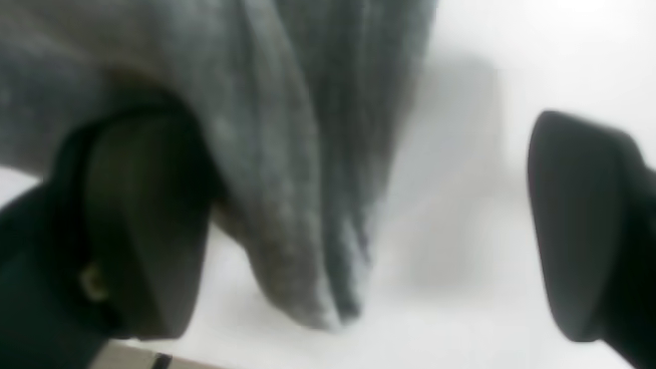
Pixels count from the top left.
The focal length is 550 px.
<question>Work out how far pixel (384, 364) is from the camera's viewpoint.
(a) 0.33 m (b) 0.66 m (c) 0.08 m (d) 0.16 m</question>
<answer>d</answer>
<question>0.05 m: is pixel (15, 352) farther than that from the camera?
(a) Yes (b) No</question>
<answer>a</answer>
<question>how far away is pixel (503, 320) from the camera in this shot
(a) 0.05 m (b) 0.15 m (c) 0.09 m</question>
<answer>b</answer>
